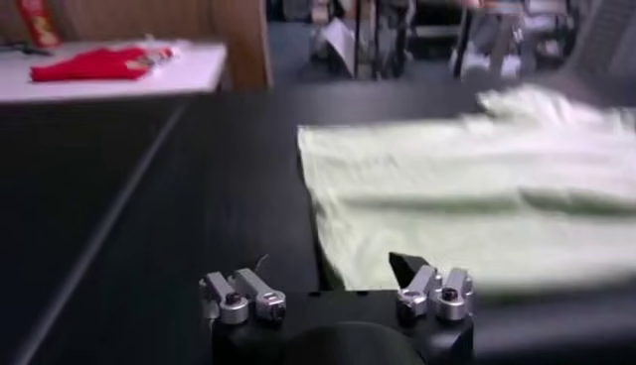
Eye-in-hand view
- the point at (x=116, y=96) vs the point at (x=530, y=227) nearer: the point at (x=530, y=227)
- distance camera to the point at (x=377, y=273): 0.283m
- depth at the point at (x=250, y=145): 0.484m
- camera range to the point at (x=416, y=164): 0.428m
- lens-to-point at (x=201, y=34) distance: 1.349m
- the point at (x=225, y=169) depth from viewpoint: 0.430m
